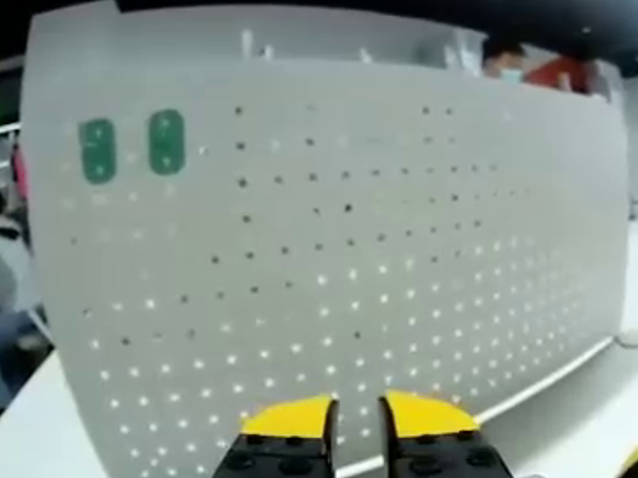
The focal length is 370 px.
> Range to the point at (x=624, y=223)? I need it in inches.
approximately 16.6 inches
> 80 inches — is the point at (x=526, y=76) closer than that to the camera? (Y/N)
N
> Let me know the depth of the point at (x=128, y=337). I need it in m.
approximately 0.241 meters
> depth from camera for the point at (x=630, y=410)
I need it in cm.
approximately 27.9 centimeters
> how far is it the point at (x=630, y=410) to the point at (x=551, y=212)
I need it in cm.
approximately 26.1 centimeters
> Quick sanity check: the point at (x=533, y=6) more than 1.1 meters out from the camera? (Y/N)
Y
